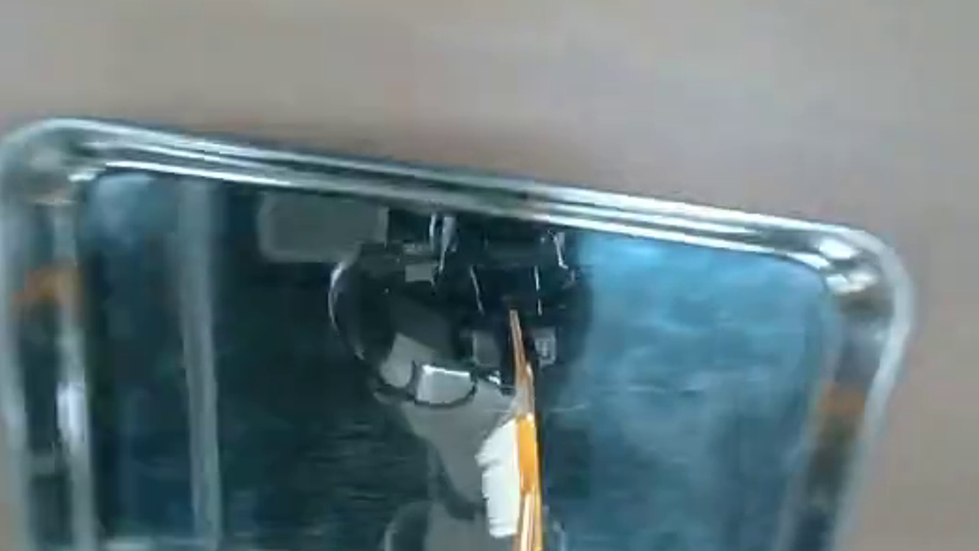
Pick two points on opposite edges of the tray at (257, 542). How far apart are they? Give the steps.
True size ~ 27.7 cm
Edges: (2, 414), (838, 527)
Size in the image = sqrt((838 - 2)**2 + (527 - 414)**2) = 844 px
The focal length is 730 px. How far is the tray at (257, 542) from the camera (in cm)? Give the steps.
Depth = focal length * true size / size in the image = 730 * 27.7 / 844 = 24.0 cm
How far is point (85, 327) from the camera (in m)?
0.226
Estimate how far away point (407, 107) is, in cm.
21.8
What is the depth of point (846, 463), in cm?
25.8
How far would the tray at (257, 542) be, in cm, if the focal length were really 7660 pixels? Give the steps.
Depth = focal length * true size / size in the image = 7660 * 27.7 / 844 = 251.4 cm
